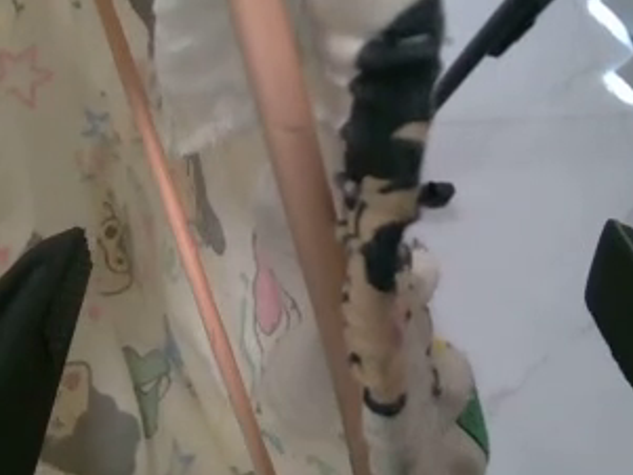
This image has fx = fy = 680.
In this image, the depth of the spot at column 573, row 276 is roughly 1.26 m.
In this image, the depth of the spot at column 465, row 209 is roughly 1.27 m.
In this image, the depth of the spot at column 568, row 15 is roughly 1.30 m.
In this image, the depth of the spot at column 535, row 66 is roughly 1.39 m.
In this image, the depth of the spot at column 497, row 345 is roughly 1.19 m.
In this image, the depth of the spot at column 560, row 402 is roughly 1.17 m.
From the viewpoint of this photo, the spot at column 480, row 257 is 1.24 m away.
